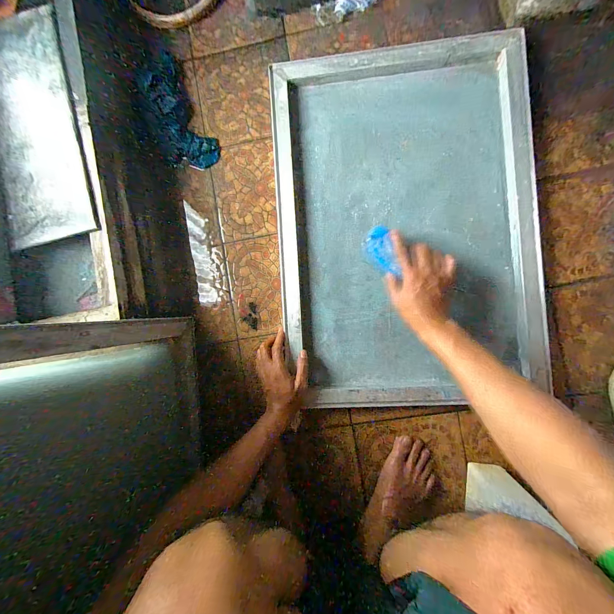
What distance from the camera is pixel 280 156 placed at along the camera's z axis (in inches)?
21.72

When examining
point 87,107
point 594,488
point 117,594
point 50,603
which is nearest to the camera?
point 594,488

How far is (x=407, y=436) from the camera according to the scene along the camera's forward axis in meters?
0.530

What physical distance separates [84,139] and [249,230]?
297 millimetres

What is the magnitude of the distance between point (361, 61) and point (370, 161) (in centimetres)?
19.0

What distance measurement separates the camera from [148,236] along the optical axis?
522mm

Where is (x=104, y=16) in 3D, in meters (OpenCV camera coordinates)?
(-0.399, -0.573, 0.562)

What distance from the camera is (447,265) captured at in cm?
46.0

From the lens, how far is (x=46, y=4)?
504 mm

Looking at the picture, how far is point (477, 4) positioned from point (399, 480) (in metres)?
0.928

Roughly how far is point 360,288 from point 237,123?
1.413ft

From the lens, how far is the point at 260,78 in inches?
23.43

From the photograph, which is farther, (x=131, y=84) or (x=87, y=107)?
(x=131, y=84)

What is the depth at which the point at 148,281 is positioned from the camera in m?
0.511

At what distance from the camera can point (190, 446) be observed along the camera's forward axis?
1.631ft

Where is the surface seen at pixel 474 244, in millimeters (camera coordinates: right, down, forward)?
(311, -117, 531)

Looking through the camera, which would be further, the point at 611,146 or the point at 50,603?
the point at 611,146

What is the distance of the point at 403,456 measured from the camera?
1.709 ft

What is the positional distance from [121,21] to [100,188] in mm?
418

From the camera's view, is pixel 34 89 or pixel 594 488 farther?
pixel 34 89

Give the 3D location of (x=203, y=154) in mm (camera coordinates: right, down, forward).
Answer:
(-213, -315, 586)

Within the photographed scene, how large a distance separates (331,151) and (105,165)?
16.03 inches

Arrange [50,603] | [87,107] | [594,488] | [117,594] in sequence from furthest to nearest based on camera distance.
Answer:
[87,107] → [117,594] → [50,603] → [594,488]
